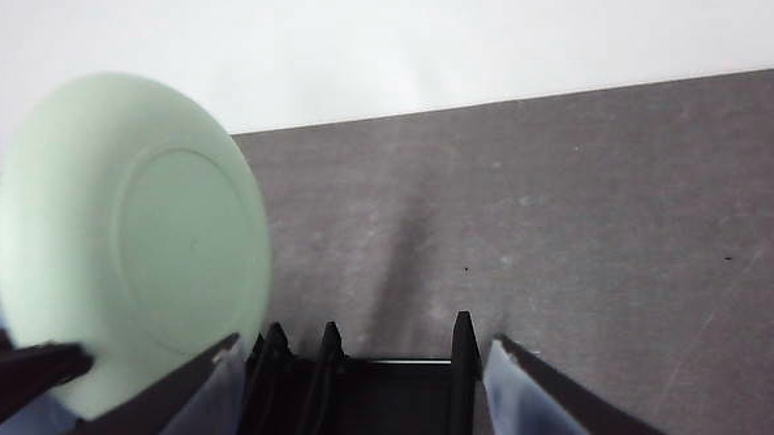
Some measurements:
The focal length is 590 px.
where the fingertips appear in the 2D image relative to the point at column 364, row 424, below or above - Above.
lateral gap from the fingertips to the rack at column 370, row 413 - Right by 4 millimeters.
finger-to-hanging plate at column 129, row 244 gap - 211 millimeters.
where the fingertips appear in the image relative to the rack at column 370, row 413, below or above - Above.
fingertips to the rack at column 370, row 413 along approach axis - 288 millimeters.
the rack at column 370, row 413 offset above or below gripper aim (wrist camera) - Down by 244 millimeters.
